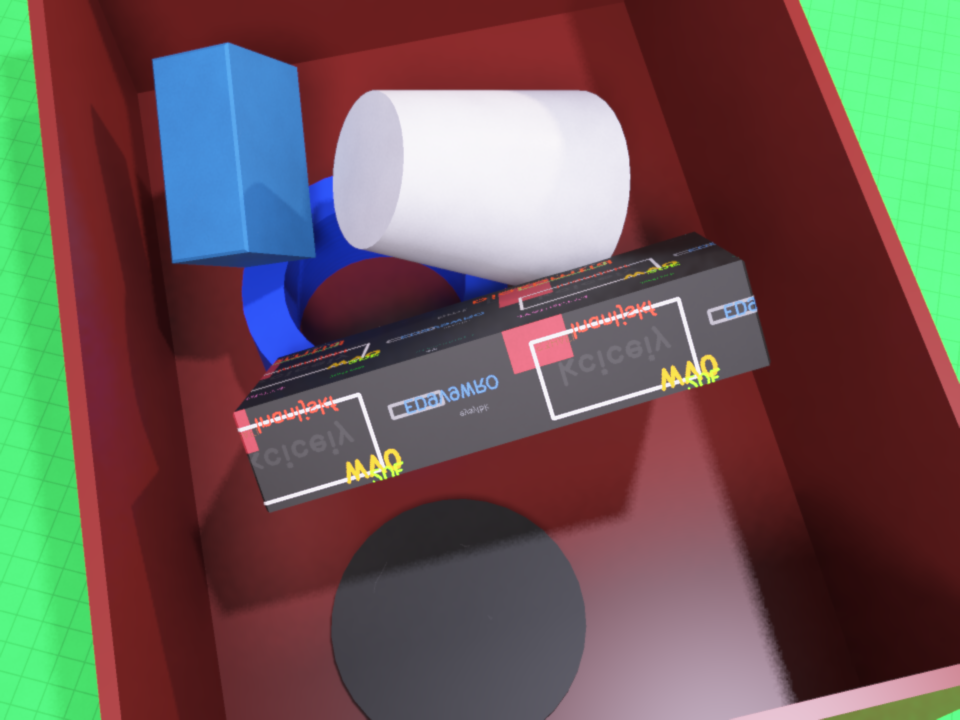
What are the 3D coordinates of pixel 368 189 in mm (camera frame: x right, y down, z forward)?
(-40, -62, 456)

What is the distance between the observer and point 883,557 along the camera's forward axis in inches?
17.71

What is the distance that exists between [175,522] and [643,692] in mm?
196

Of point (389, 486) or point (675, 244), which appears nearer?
point (675, 244)

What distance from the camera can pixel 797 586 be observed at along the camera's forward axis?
51.9 centimetres

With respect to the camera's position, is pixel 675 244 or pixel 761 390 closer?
pixel 675 244

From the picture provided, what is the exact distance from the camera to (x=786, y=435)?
1.738 ft

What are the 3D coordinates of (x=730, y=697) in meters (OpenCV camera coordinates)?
(0.100, 0.134, 0.501)

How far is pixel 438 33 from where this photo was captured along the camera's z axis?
0.632 meters

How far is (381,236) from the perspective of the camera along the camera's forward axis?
44.7cm

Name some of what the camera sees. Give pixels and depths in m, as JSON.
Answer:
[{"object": "cup", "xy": [483, 180], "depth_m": 0.446}, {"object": "block", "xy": [233, 158], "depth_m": 0.467}]

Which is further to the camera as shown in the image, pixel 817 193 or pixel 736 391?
pixel 736 391

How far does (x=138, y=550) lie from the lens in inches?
15.83

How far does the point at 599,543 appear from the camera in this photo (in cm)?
52.7

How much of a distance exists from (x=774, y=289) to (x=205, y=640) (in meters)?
0.264

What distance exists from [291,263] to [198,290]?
0.066m

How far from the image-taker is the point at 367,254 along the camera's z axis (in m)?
0.579

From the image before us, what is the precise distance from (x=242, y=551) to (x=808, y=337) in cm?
24.6
